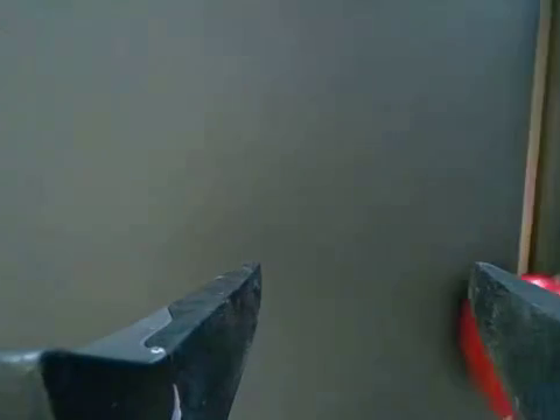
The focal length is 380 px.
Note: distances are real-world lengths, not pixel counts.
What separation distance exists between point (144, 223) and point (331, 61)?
0.479ft

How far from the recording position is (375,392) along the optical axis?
239mm

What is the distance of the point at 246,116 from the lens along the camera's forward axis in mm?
224

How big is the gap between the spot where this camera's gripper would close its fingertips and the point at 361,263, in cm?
13.2

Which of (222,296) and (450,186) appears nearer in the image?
(222,296)

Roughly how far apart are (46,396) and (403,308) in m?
0.23

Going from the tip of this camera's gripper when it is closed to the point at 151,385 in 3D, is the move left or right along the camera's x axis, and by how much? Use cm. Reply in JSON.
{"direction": "left", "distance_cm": 4.2}

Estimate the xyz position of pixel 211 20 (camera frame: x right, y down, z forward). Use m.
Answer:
(-0.038, -0.108, 0.220)

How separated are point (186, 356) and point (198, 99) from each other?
6.96 inches

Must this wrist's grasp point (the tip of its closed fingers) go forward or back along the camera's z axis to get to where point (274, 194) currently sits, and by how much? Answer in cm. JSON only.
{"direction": "forward", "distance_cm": 12.0}

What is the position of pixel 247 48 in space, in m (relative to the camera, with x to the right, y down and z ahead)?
(-0.018, -0.094, 0.223)

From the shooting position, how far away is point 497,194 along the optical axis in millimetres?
246

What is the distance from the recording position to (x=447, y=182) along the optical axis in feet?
0.79

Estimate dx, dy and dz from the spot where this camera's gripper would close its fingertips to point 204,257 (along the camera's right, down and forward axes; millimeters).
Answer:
(-65, 7, 116)

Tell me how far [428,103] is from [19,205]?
244 millimetres

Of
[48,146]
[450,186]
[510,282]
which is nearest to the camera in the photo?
[510,282]

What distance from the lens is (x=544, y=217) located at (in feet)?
0.82

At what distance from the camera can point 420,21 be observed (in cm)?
23.6

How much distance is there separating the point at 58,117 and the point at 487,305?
22.1 cm

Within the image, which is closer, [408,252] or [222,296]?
[222,296]

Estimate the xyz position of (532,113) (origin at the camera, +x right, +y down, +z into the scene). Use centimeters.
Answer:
(17.7, -6.8, 24.8)

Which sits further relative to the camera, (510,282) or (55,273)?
(55,273)

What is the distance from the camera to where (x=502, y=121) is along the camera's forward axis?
0.24 metres

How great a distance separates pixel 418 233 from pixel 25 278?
0.23 meters

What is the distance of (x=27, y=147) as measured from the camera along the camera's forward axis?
0.21m

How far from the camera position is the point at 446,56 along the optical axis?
9.38 inches

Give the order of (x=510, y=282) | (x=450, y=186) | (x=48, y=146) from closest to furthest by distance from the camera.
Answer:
(x=510, y=282) → (x=48, y=146) → (x=450, y=186)
